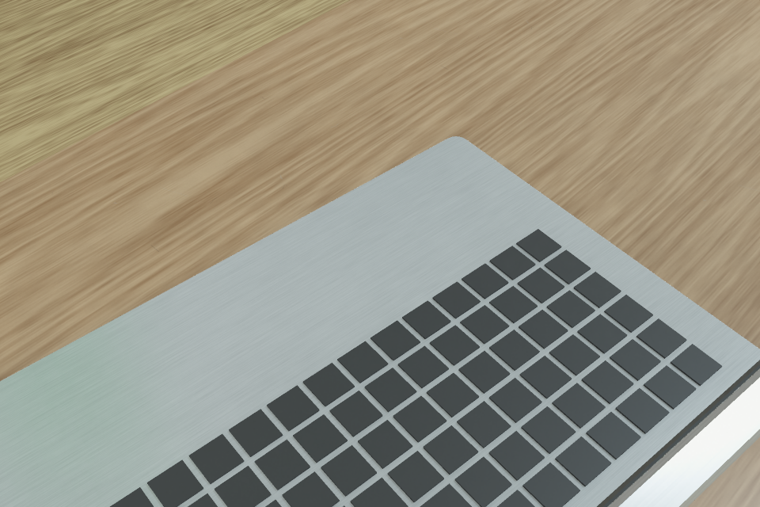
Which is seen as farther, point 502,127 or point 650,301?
point 502,127

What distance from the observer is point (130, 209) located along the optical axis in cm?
46.4

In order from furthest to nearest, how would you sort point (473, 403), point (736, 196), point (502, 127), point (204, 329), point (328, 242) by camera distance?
point (502, 127), point (736, 196), point (328, 242), point (204, 329), point (473, 403)

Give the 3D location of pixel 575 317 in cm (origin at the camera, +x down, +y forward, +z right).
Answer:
(3.0, 40.0, 9.1)

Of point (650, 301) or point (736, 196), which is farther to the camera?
point (736, 196)

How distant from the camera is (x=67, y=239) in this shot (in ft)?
1.471

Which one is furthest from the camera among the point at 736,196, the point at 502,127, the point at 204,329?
the point at 502,127

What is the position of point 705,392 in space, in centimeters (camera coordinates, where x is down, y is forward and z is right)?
(6.0, 37.4, 14.1)

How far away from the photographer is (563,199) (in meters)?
0.475

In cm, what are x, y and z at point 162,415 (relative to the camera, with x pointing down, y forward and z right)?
(6.8, 36.2, -9.1)

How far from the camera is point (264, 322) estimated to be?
397 mm

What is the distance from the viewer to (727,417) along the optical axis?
148mm

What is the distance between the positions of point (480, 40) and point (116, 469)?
37.5 centimetres

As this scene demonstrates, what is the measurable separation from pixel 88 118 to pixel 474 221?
1.239 meters

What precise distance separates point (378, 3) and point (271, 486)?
1.267ft

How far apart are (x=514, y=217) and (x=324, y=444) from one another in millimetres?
164

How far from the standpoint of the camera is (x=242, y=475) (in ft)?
1.122

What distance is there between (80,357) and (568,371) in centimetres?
21.6

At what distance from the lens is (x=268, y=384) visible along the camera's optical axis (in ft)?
1.225

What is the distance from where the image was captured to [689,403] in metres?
0.370

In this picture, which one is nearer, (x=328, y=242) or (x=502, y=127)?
(x=328, y=242)

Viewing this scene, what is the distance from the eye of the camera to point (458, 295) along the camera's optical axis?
409mm

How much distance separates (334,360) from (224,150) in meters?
0.174
